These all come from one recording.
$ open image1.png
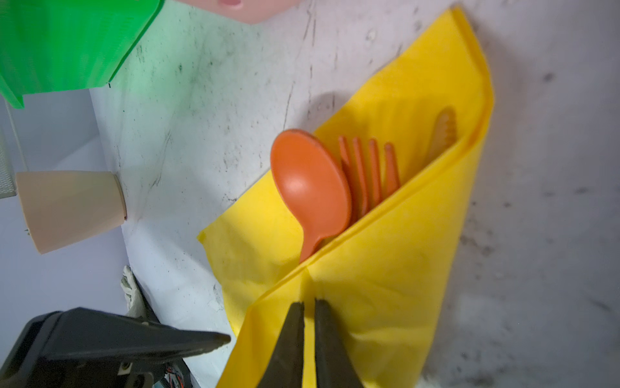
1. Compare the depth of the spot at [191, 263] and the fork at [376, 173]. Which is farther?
The spot at [191, 263]
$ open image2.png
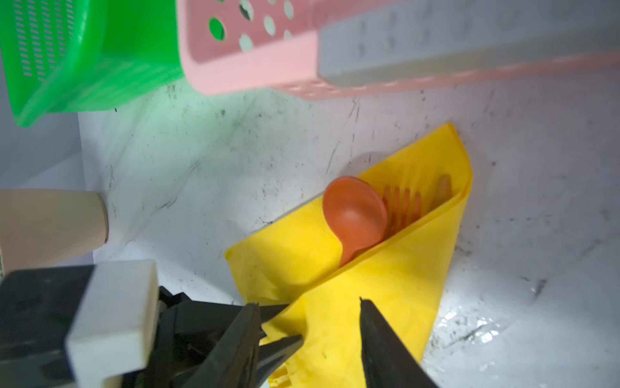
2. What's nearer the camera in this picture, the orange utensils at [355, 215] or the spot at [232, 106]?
The orange utensils at [355, 215]
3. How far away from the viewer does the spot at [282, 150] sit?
Around 0.168 meters
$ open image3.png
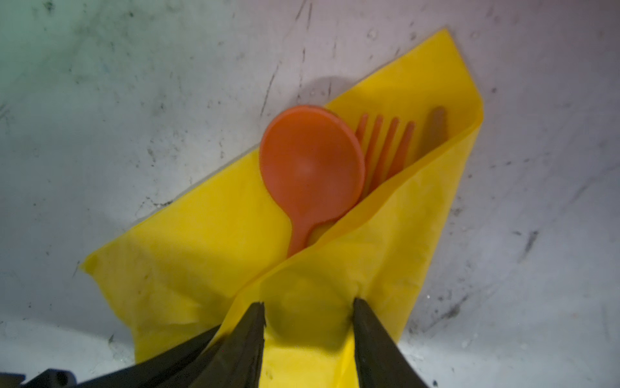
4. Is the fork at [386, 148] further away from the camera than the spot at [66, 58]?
No
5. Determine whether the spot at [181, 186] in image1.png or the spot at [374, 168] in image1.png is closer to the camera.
The spot at [374, 168] in image1.png
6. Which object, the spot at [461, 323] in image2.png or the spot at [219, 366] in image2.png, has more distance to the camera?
The spot at [461, 323] in image2.png
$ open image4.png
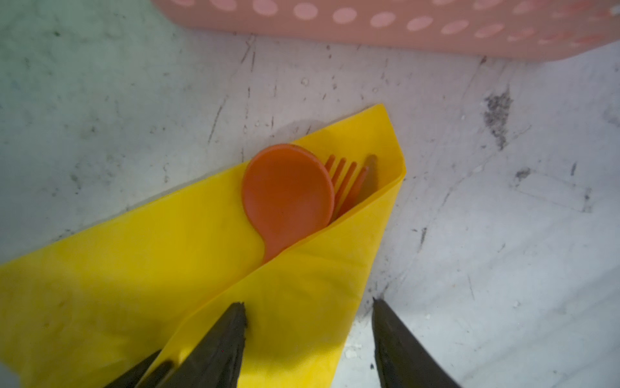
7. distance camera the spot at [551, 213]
Around 0.120 meters
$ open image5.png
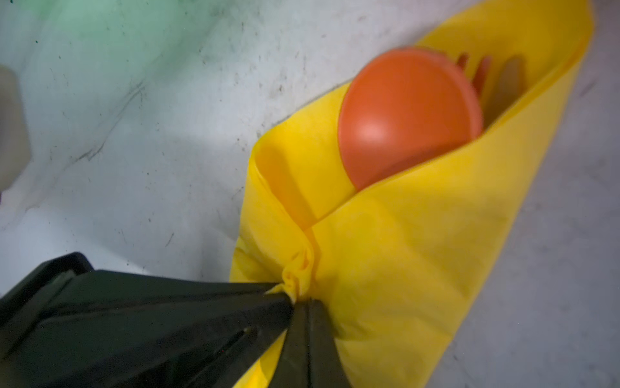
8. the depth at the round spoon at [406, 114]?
Around 0.062 meters
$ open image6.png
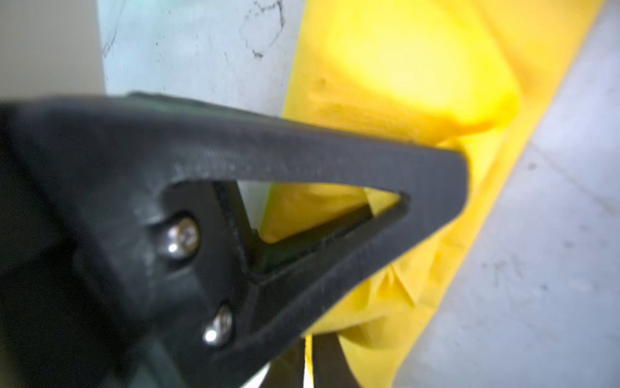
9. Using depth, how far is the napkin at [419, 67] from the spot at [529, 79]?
Around 0.026 meters
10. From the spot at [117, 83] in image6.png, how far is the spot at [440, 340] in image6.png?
Around 0.252 meters
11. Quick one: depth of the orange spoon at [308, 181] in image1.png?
Around 0.082 meters
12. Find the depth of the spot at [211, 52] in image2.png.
Around 0.090 meters
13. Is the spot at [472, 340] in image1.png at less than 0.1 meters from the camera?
Yes
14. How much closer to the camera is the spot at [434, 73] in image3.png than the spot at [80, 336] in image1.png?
0.028 meters
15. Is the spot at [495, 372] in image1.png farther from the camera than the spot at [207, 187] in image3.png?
No
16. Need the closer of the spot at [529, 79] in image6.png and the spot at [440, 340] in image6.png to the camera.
The spot at [529, 79] in image6.png
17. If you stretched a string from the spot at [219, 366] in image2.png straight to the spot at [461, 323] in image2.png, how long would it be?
Around 0.119 meters
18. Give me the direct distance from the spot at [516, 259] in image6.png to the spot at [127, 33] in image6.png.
Around 0.239 meters
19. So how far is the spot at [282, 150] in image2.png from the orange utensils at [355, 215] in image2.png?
Around 0.076 meters
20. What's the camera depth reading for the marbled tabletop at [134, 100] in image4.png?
Around 0.097 meters
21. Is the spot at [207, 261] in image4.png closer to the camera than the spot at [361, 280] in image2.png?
Yes
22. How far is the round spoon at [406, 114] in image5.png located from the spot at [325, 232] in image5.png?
Around 0.047 meters
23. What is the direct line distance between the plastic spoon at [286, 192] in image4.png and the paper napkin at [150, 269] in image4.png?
Around 0.073 meters
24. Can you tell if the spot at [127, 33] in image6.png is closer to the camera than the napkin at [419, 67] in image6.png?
No
